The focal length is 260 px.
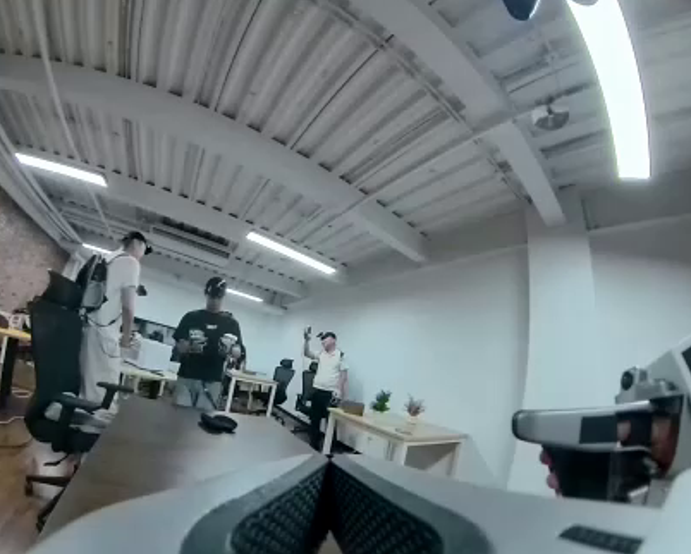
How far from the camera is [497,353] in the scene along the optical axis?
2203 millimetres

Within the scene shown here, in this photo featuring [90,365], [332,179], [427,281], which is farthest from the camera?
[427,281]

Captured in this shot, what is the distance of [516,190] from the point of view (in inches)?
87.05

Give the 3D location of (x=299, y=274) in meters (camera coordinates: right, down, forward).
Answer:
(-0.928, -0.065, 5.271)

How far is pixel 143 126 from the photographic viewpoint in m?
2.064

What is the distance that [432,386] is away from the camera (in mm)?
2607

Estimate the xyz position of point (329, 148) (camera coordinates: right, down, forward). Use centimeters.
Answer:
(-13.6, -117.9, 231.5)

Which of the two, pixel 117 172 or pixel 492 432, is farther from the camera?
pixel 117 172

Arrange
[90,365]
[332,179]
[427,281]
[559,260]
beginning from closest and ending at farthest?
[90,365] < [559,260] < [332,179] < [427,281]

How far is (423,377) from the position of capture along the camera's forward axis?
2.728 m

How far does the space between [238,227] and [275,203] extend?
79.4cm

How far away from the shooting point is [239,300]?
5409 mm

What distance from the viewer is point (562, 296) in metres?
1.763

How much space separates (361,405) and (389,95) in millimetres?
2609

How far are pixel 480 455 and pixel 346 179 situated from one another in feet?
9.848

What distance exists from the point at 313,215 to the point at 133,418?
2.906 metres

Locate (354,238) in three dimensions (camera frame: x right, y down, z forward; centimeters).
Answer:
(13.4, -54.6, 366.9)

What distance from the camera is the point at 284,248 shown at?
3004mm

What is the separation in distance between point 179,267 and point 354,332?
392.1 centimetres

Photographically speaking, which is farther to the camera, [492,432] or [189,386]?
[492,432]

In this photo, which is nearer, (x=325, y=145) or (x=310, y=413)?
(x=325, y=145)

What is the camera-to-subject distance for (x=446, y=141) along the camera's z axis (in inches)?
79.10

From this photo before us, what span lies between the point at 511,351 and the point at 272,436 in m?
2.174
